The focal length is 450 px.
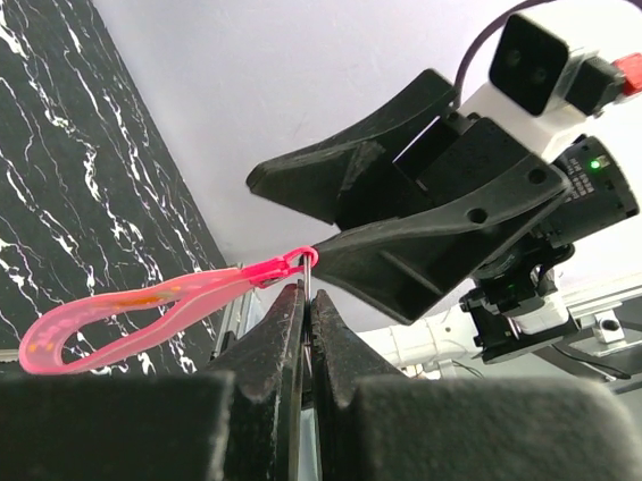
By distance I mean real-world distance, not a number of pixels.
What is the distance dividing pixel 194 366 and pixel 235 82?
0.423 metres

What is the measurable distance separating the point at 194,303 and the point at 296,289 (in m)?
0.039

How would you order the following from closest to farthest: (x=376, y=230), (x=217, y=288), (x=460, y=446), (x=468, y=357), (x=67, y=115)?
1. (x=460, y=446)
2. (x=217, y=288)
3. (x=376, y=230)
4. (x=67, y=115)
5. (x=468, y=357)

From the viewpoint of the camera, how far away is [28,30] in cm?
41.9

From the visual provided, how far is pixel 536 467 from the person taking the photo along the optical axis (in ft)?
0.098

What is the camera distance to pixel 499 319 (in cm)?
56.7

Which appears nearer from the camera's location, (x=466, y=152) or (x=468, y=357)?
(x=466, y=152)

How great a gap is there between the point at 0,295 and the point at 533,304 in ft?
1.247

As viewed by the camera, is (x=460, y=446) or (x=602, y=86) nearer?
(x=460, y=446)

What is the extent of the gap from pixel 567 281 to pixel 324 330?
0.898 meters

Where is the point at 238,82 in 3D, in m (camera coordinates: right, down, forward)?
(-0.128, -0.244, 0.679)

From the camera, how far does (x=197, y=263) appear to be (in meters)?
0.642

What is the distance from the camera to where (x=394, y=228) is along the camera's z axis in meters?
0.188

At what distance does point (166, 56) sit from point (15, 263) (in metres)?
0.451

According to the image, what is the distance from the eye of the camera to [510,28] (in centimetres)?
22.3

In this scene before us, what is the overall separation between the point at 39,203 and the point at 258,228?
1.490 feet

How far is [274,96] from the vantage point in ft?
2.275

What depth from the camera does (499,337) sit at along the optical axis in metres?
0.563

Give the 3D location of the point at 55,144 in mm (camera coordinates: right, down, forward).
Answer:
(-246, -89, 402)

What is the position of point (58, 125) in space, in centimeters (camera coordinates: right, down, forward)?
(-25.2, -11.1, 41.7)

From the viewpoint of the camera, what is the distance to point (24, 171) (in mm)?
351

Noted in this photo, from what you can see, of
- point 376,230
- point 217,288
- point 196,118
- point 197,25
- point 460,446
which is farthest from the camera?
point 196,118
